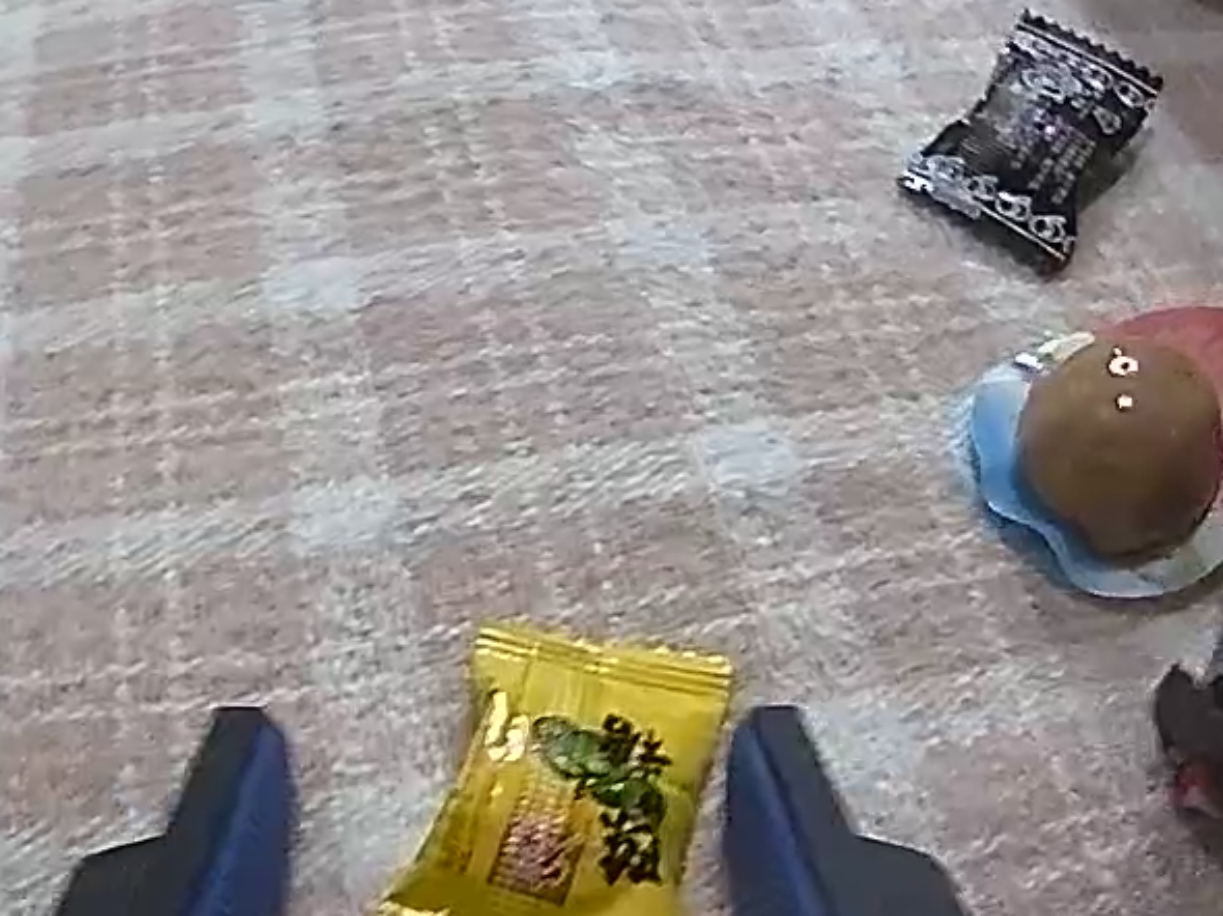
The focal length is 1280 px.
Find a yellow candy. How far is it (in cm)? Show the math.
Pixel: (537, 900)
Endpoints: (440, 806), (687, 851)
Span in pixels = sqrt((687 - 440)**2 + (851 - 806)**2) = 251 px
Real span ~ 2.3 cm
Distance from the camera = focal length * real span / span in pixels = 1280 * 2.3 / 251 = 11.7 cm
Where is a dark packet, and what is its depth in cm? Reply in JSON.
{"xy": [1022, 160], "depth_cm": 18.2}
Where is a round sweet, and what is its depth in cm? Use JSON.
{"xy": [1126, 423], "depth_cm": 13.8}
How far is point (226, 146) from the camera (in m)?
0.19
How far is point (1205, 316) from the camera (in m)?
0.15
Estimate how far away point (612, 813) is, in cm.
11.2
